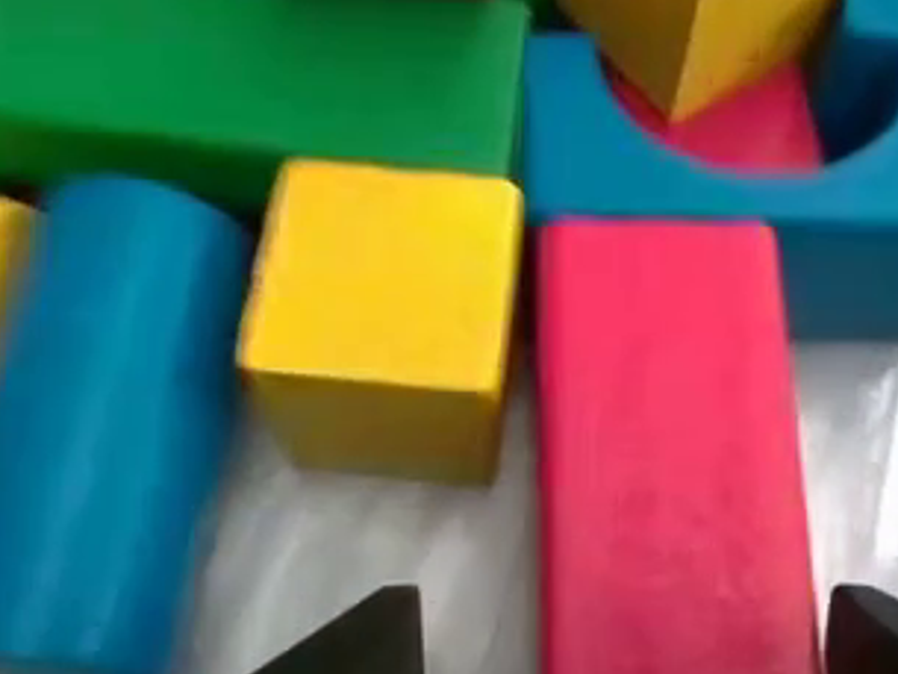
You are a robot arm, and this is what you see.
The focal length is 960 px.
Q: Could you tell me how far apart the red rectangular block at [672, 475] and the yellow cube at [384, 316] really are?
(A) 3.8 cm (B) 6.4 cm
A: A
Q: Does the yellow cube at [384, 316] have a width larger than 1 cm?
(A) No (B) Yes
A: B
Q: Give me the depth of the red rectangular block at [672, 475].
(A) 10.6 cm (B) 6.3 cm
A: A
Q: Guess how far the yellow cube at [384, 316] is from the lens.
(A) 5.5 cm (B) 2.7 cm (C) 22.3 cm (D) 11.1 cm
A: D
